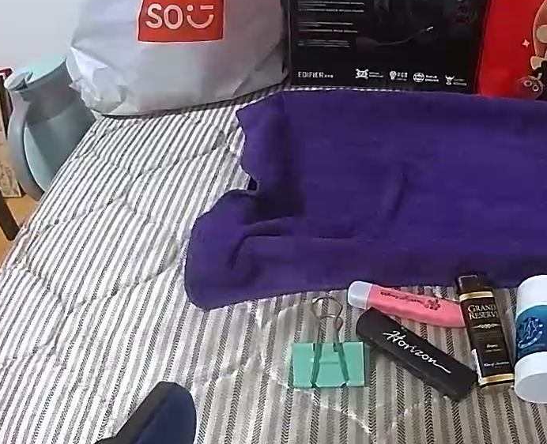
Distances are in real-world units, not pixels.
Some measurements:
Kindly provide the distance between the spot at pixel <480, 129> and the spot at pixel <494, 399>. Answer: Approximately 28.2 centimetres.
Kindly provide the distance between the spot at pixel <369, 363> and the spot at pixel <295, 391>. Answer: Approximately 4.7 centimetres.
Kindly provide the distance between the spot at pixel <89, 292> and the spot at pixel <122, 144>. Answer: Approximately 19.9 centimetres.
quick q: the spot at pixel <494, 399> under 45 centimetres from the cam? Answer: yes
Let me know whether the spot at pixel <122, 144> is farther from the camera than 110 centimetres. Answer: no
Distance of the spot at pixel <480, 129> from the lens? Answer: The depth is 43.4 centimetres.
